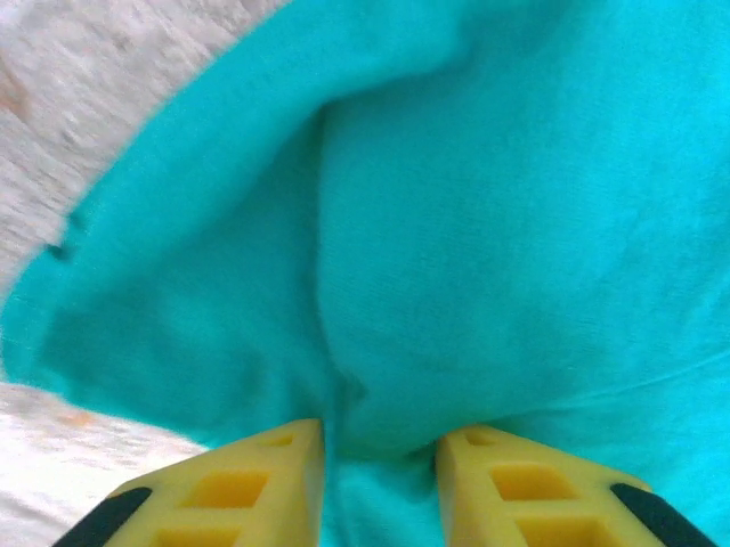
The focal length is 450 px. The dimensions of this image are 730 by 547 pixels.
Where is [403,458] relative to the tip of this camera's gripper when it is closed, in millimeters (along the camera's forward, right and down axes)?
(4, 6, 5)

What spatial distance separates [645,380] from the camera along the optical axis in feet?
0.309

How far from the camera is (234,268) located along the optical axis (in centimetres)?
9.5

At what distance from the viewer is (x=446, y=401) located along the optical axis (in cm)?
9.2

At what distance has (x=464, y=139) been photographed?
0.086m

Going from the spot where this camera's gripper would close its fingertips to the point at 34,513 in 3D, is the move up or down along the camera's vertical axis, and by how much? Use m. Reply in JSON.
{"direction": "down", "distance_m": 0.024}

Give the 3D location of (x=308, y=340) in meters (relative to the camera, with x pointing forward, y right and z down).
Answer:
(0.096, -0.013, 0.014)

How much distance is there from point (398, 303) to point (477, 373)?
2.2 cm

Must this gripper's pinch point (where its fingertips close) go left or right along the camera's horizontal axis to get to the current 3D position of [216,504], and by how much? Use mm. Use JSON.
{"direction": "left", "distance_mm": 26}

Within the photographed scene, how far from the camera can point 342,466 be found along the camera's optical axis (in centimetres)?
9.7

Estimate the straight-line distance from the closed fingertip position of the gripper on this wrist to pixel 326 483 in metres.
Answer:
0.017

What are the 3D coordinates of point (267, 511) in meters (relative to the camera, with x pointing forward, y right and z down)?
(0.058, -0.013, 0.031)

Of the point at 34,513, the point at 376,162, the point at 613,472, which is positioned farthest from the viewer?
the point at 34,513

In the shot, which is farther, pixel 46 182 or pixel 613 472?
pixel 46 182

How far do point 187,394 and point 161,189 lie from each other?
4.5 cm

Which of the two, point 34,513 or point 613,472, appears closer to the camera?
point 613,472

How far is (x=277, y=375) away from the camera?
0.097m

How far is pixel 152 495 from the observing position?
0.202ft

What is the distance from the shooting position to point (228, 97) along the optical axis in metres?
0.087

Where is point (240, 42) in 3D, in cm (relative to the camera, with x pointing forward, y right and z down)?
(8.4, -2.5, -4.4)

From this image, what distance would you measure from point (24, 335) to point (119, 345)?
22mm

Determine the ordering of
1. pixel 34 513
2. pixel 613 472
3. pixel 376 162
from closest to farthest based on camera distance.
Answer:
pixel 613 472, pixel 376 162, pixel 34 513

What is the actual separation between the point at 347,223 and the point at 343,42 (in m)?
0.034

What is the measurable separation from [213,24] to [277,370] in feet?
0.230

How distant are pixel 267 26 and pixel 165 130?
2.8 centimetres

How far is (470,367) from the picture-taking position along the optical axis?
9.2 cm
